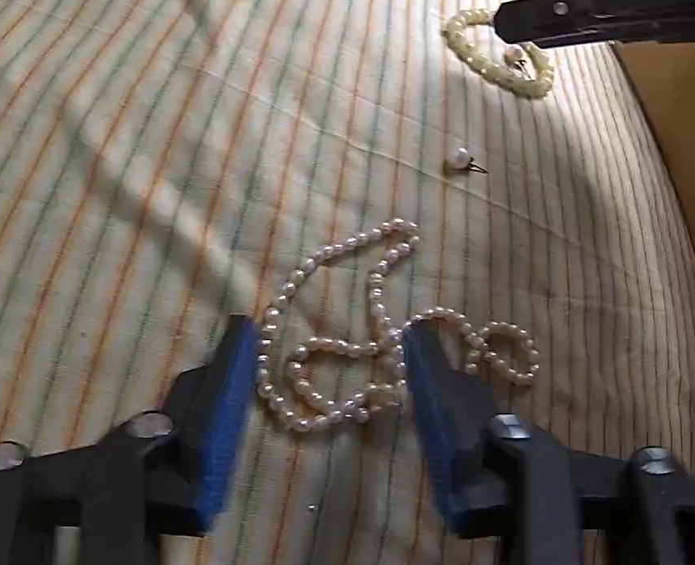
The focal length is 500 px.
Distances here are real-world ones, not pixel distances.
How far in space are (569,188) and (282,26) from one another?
13.6cm

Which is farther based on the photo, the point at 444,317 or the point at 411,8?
the point at 411,8

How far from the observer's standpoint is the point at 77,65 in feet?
0.43

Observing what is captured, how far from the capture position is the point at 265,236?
0.14 m

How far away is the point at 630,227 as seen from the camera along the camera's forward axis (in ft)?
0.67

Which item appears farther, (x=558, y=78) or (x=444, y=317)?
(x=558, y=78)

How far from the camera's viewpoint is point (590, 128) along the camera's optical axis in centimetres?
22.0

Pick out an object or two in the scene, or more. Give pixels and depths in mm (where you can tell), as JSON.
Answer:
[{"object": "loose pearl earring", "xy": [460, 161], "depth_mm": 171}, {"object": "pearl necklace", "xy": [367, 343]}]

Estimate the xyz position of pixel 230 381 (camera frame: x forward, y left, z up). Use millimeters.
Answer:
(95, 23, -20)

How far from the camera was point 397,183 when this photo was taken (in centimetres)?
16.2

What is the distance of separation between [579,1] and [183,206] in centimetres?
15.4

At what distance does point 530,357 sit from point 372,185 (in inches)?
3.05

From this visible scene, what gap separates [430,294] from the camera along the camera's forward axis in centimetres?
15.2

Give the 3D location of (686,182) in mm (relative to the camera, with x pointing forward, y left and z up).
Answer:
(225, -188, 47)

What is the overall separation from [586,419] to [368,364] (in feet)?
0.28

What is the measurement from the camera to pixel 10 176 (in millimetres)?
114

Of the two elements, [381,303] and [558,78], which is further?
[558,78]

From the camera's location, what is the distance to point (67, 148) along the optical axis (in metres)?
0.12
